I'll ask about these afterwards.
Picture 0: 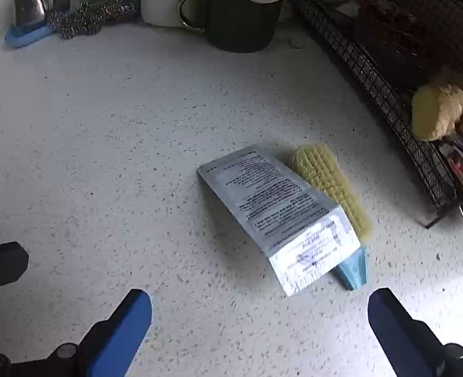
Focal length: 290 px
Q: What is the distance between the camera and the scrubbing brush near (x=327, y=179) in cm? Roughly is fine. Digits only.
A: 18
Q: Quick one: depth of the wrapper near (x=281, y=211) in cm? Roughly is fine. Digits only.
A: 16
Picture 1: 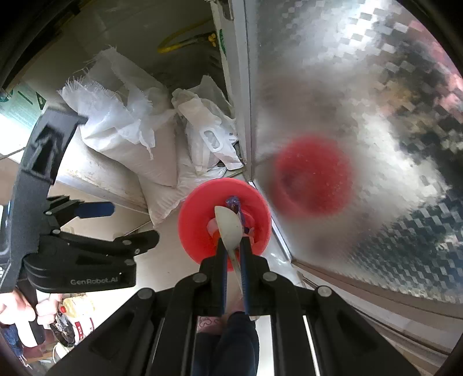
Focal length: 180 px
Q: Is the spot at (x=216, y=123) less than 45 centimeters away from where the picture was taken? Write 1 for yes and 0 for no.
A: 1
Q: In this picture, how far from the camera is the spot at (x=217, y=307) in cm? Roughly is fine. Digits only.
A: 6
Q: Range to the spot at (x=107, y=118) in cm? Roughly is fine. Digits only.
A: 21
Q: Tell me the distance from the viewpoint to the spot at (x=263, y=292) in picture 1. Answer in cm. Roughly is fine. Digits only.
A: 7
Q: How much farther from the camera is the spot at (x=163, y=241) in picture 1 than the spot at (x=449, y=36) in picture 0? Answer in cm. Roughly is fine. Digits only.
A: 39
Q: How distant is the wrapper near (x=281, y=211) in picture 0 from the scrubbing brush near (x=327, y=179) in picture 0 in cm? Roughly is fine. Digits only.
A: 4
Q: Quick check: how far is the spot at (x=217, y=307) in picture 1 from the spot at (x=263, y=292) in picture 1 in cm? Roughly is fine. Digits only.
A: 2
